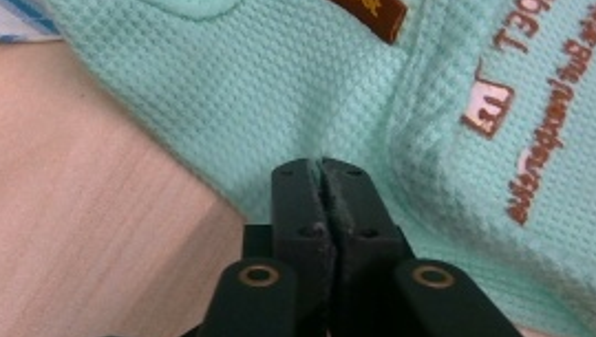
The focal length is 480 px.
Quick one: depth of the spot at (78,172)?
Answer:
~4.5 in
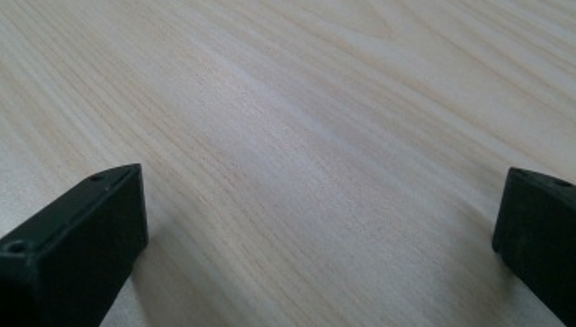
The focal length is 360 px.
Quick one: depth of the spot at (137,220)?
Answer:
~3.0 in
